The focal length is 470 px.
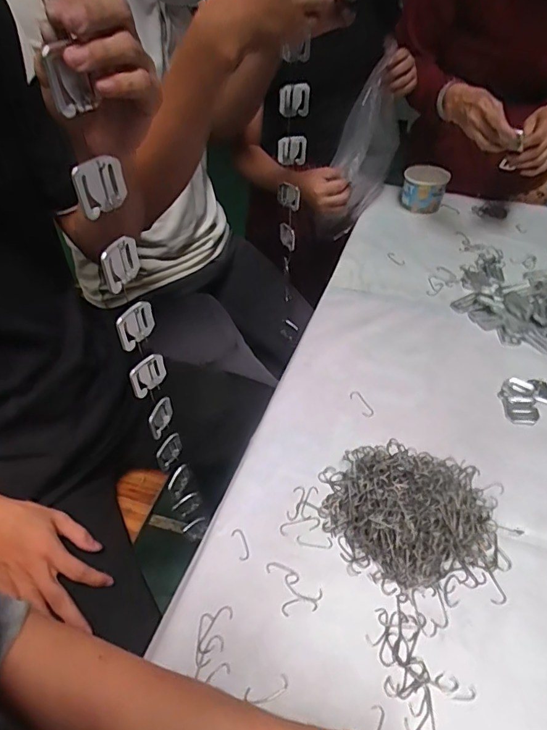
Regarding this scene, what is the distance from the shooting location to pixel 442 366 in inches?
27.05

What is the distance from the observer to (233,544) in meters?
0.486

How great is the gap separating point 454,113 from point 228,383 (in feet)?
2.143

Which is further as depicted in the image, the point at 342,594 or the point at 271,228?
the point at 271,228

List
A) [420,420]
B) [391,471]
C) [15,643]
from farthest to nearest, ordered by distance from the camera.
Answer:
[420,420], [391,471], [15,643]

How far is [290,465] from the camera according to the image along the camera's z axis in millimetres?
556

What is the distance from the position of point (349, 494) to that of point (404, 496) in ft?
0.206

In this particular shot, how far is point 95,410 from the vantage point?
0.614 m

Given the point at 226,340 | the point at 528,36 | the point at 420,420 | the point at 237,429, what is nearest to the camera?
the point at 420,420

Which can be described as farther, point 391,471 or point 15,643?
point 391,471

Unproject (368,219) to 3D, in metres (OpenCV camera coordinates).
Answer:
(0.207, -0.316, 1.036)

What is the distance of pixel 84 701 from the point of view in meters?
0.271

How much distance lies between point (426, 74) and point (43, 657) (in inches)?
46.25

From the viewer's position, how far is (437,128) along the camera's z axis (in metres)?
1.090

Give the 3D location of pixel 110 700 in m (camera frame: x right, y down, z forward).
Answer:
(-0.095, 0.196, 0.273)

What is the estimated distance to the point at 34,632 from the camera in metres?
0.302

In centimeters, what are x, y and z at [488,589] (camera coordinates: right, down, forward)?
(20.6, 21.6, 45.4)

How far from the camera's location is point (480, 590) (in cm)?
45.3

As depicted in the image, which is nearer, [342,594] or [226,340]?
[342,594]

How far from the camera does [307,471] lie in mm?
549

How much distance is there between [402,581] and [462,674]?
86mm

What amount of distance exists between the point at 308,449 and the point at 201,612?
216 millimetres

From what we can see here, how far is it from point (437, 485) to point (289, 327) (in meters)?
0.526
